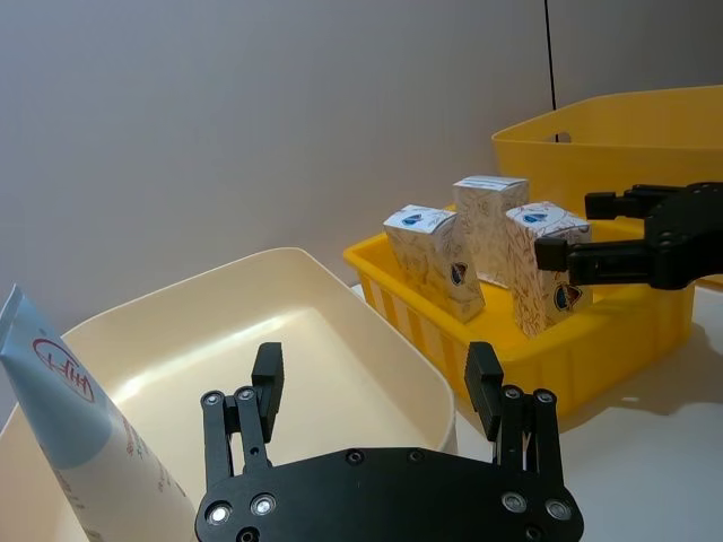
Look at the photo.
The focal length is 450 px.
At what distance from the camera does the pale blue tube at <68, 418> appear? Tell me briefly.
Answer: The z-distance from the camera to the pale blue tube at <68, 418> is 7.1 inches.
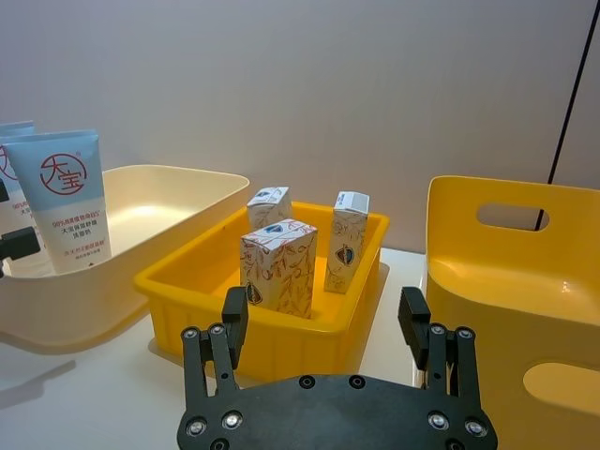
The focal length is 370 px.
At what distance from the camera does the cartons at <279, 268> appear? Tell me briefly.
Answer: The z-distance from the camera to the cartons at <279, 268> is 11.7 inches.
